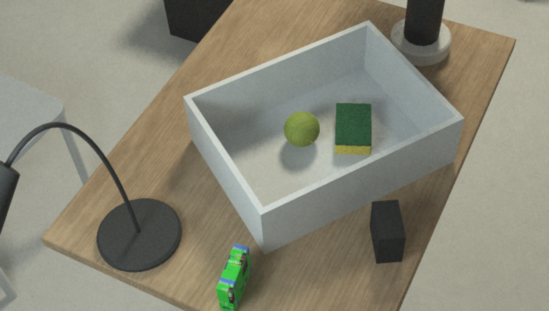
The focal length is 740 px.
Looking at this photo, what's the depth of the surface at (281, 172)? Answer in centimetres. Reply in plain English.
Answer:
The surface at (281, 172) sits about 137 centimeters away.
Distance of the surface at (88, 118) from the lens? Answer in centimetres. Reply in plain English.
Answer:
Maybe 261 centimeters.
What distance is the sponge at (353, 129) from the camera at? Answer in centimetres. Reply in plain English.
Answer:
Approximately 138 centimeters.
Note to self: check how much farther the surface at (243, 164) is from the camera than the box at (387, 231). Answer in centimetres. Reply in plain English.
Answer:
by 19 centimeters
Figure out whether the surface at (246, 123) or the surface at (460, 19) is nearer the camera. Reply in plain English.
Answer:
It looks like the surface at (246, 123) is nearer.
